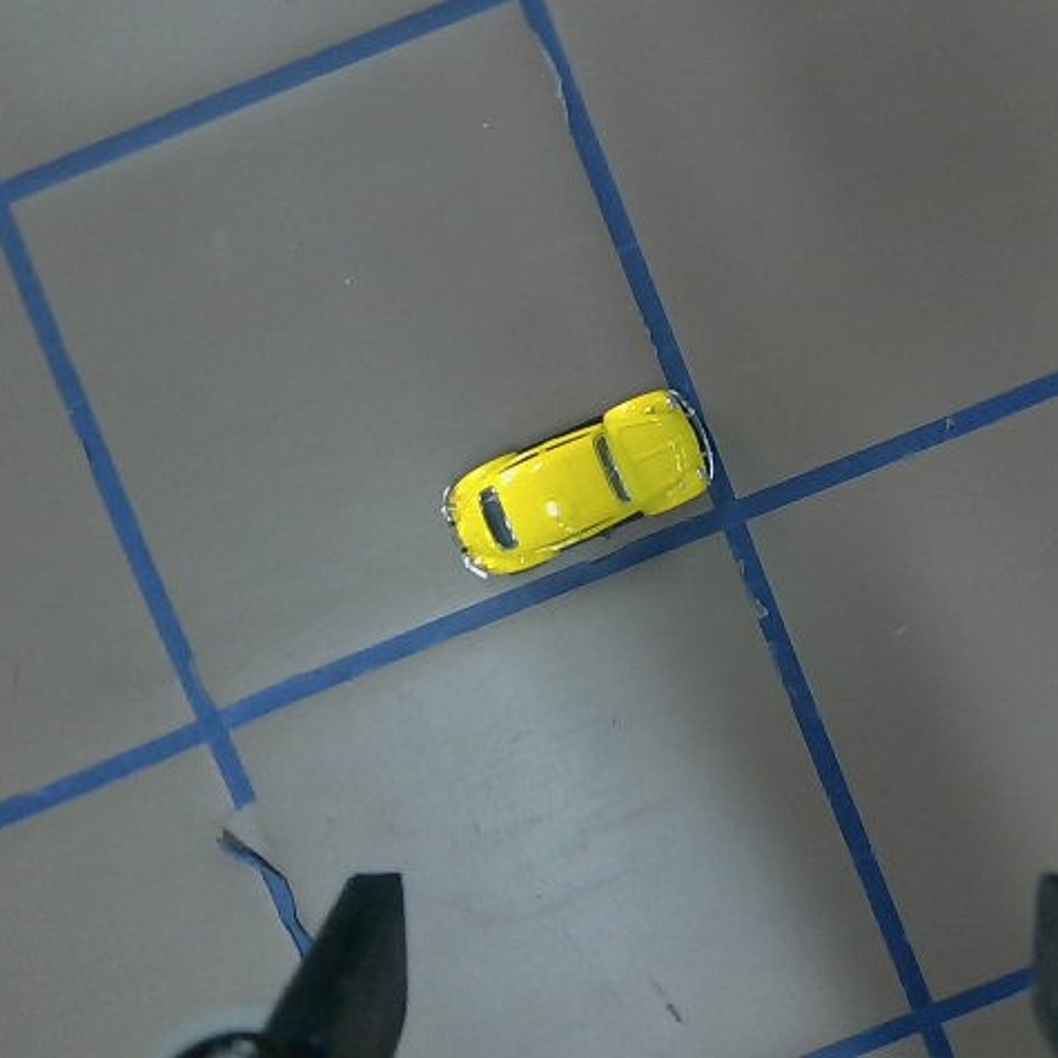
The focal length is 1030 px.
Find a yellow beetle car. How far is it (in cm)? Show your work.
Pixel: (638, 462)
Edges: (456, 538), (703, 431)
Span in the image = sqrt((703 - 456)^2 + (538 - 431)^2) = 269 px
True span: about 11.0 cm
Distance from the camera = focal length * true span / span in the image = 1030 * 11.0 / 269 = 42.1 cm
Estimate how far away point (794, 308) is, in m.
0.44
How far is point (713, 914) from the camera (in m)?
0.45
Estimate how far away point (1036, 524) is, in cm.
44.5
